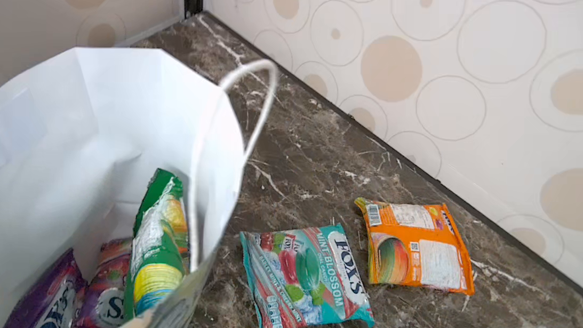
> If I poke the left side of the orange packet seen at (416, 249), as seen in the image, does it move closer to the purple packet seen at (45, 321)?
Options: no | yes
no
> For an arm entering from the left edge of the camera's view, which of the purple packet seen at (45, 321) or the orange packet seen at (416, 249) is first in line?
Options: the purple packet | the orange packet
the purple packet
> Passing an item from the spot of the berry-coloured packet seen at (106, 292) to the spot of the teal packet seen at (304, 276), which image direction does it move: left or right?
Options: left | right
right
